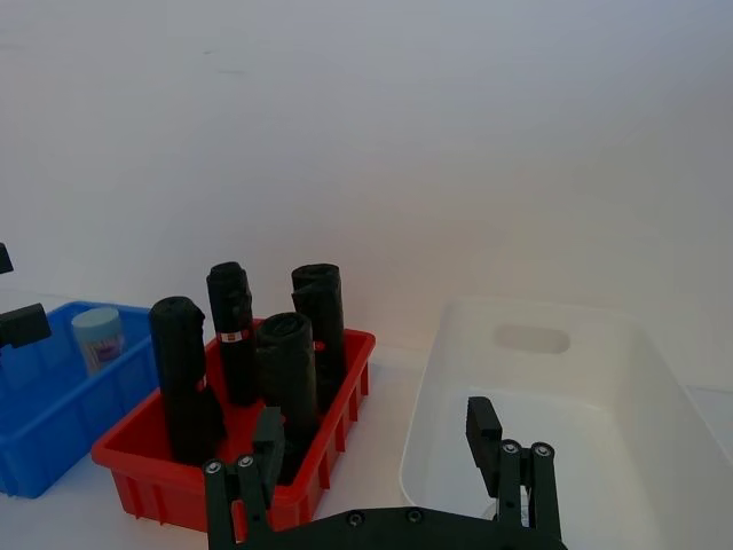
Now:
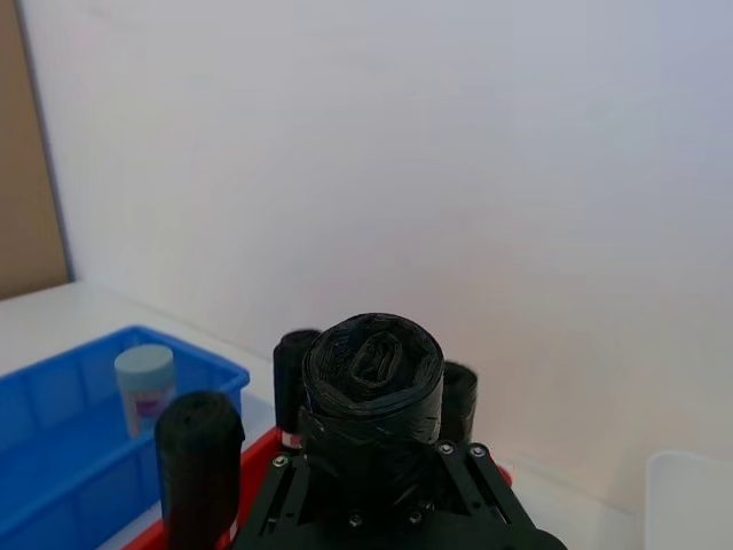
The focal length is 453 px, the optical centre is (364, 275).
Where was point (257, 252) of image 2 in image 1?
[166, 229]
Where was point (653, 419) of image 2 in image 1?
[455, 290]
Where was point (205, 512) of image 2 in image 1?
[187, 364]
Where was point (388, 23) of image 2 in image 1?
[247, 46]
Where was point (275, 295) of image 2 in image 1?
[188, 261]
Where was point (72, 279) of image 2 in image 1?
out of view
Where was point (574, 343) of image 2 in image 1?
[403, 251]
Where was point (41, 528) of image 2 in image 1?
[62, 423]
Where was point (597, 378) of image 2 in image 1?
[421, 271]
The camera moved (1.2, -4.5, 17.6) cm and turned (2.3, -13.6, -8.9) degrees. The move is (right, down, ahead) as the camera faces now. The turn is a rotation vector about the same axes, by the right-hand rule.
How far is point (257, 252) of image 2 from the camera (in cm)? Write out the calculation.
In image 1: (166, 229)
Lens distortion: small
Without the rotation = (166, 229) rotated by (-2.3, 13.6, 8.9) degrees = (291, 230)
Disparity in x = 291 - 257 = 34 px
Pixels from centre = 291 - 364 = -73 px
Depth = (focal length * move right - pixels from centre * move ahead) / disparity = (453 * 1.2 - (-73) * 17.6) / 34 = (543.6 - (-1284.8)) / 34 = 1828.4 / 34 = 53.8 cm
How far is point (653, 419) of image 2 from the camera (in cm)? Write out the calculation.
In image 1: (455, 290)
Lens distortion: small
Without the rotation = (455, 290) rotated by (-2.3, 13.6, 8.9) degrees = (570, 334)
Disparity in y = 334 - 419 = -85 px
Pixels from centre = 334 - 275 = 59 px
Depth = (focal length * move down - pixels from centre * move ahead) / disparity = (453 * (-4.5) - 59 * 17.6) / (-85) = (-2038.5 - 1038.4) / (-85) = -3076.9 / (-85) = 36.2 cm
